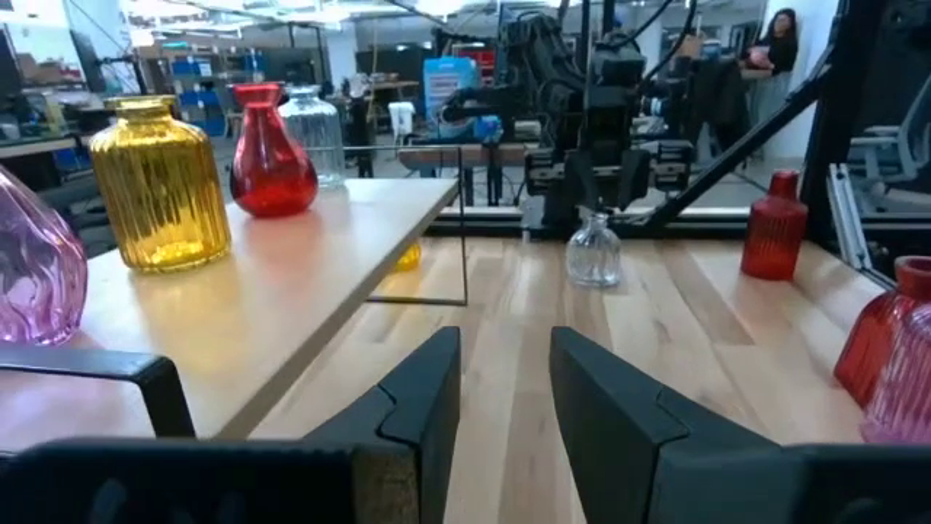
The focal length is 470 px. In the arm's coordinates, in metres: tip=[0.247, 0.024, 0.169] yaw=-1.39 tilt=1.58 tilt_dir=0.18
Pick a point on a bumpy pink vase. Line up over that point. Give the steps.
Bumpy pink vase: at (44, 261)
Spot straight below the gripper: below the image
Offset right in the image ≈ -0.180 m
Offset up in the image ≈ 0.078 m
Image right, in the arm's axes = (cos(yaw), sin(yaw)) = (cos(-1.39), sin(-1.39)) = (0.180, -0.984)
Image up, in the arm's axes = (-sin(yaw), cos(yaw)) = (0.984, 0.180)
Move = offset right × image right + offset up × image up = -0.180 × (0.180, -0.984) + 0.078 × (0.984, 0.180) = (0.044, 0.191) m
Target = tip + move = (0.247, 0.024) + (0.044, 0.191) = (0.291, 0.215) m
Distance to move = √(0.044² + 0.191²) = 0.196 m
Already lined up (within 0.02 m)? 0.196 ≥ 0.02, so no
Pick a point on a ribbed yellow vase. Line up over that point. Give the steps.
Ribbed yellow vase: at (150, 152)
Spot straight below the gripper: below the image
Offset right in the image ≈ -0.178 m
Offset up in the image ≈ 0.155 m
Image right, in the arm's axes = (cos(yaw), sin(yaw)) = (cos(-1.39), sin(-1.39)) = (0.180, -0.984)
Image up, in the arm's axes = (-sin(yaw), cos(yaw)) = (0.984, 0.180)
Move = offset right × image right + offset up × image up = -0.178 × (0.180, -0.984) + 0.155 × (0.984, 0.180) = (0.120, 0.203) m
Target = tip + move = (0.247, 0.024) + (0.120, 0.203) = (0.367, 0.227) m
Distance to move = √(0.120² + 0.203²) = 0.236 m
Already lined up (within 0.02 m)? 0.236 ≥ 0.02, so no
